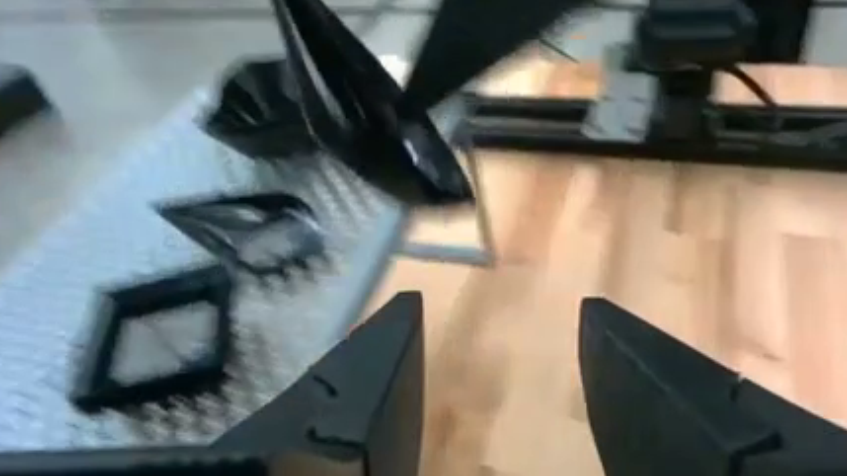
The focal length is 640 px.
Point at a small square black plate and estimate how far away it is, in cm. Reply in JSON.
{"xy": [188, 287], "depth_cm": 30.2}
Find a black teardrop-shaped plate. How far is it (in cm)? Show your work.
Location: (380, 135)
Endpoints: (308, 122), (376, 59)
Span in pixels = sqrt((376 - 308)^2 + (122 - 59)^2) = 93 px
True span ≈ 2.7 cm
Depth = focal length * true span / span in pixels = 640 * 2.7 / 93 = 18.6 cm
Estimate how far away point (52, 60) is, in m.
3.33
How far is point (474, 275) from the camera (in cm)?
52.4
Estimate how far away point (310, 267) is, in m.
0.33
